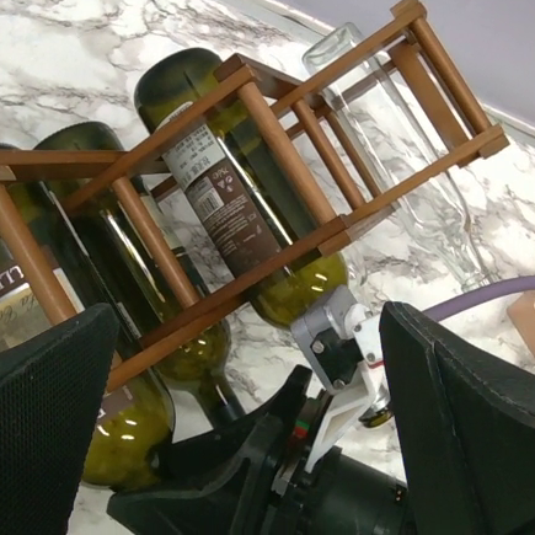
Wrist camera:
**Question:** Are the gripper fingertips closer than 30 centimeters to the wine bottle at (247, 206)? (yes/no)
**Answer:** yes

